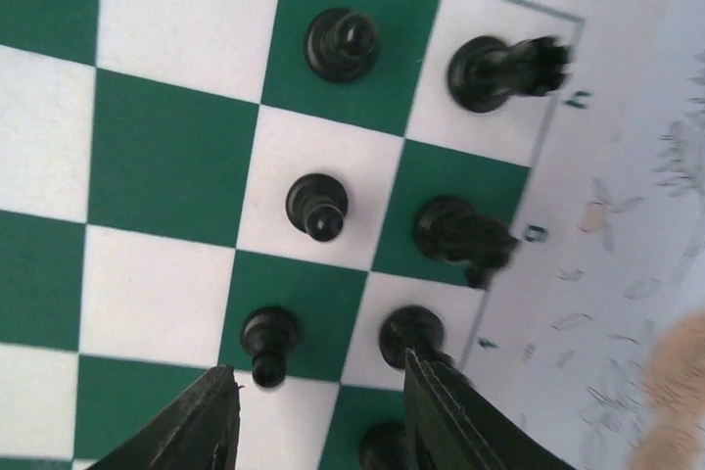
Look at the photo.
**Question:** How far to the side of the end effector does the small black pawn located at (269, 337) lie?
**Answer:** It comes to 0.016 m to the left.

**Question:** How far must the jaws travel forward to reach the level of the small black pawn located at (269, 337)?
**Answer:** That'd be 0.016 m.

